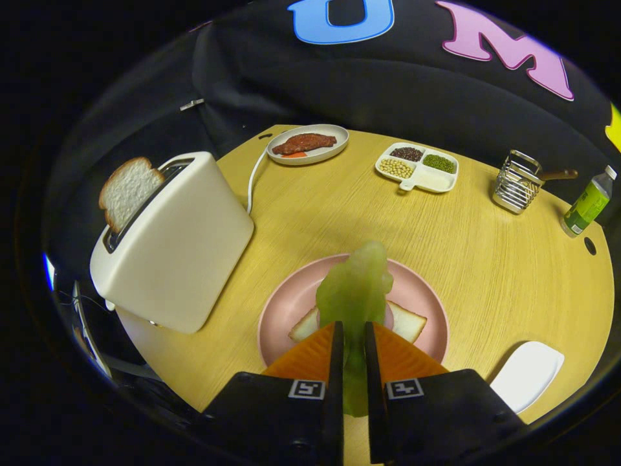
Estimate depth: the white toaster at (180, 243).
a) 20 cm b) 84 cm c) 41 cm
a)
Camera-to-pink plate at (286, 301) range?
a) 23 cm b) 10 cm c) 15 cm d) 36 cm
a)
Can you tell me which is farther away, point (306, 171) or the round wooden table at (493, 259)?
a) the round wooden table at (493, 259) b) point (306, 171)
b)
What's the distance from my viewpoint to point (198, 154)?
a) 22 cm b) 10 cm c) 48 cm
a)
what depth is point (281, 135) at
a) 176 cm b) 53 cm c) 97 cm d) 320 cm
b)
